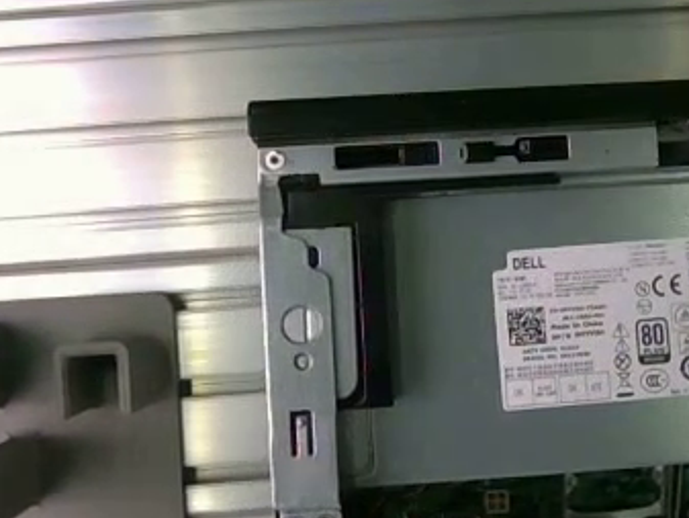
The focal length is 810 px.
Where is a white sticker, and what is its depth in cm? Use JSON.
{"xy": [626, 322], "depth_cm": 21.8}
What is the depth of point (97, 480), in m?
0.362
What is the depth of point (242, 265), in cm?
37.3
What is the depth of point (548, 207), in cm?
21.8
